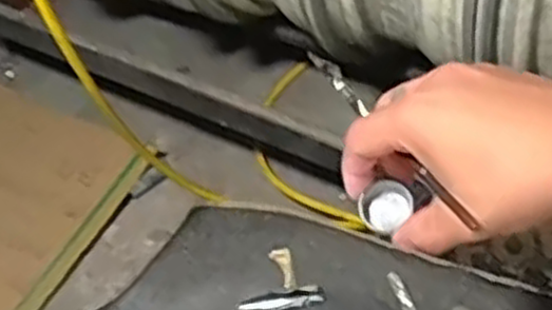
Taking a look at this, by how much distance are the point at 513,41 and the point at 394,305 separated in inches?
10.19

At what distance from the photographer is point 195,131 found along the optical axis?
1.179 m

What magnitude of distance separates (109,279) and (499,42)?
0.585 meters

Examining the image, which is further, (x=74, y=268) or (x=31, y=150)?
(x=31, y=150)

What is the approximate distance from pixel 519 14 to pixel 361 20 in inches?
7.37

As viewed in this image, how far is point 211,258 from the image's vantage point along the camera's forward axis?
819 millimetres

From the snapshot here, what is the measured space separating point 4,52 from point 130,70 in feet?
1.214

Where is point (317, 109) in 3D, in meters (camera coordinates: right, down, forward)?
(0.060, -0.066, 1.194)

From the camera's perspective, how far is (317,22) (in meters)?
0.843

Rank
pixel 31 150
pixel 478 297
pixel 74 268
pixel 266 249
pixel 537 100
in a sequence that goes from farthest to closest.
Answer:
1. pixel 31 150
2. pixel 74 268
3. pixel 266 249
4. pixel 478 297
5. pixel 537 100

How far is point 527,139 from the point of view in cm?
36.1

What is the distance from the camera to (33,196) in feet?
3.745

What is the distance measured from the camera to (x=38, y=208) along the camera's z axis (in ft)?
3.715

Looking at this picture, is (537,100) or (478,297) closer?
(537,100)

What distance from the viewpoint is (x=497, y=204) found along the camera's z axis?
0.370 metres

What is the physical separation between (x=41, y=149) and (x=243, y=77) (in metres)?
0.297

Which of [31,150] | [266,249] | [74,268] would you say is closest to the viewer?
[266,249]

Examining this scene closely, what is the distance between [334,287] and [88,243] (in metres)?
0.441

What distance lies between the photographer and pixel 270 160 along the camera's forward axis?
3.736ft

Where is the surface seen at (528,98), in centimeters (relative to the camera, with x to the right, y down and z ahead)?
(11.6, -2.6, 37.1)

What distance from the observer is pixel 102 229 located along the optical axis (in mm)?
1103

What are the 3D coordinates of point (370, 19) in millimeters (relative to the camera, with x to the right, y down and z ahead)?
(97, -138, 833)

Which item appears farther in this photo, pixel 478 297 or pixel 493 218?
pixel 478 297
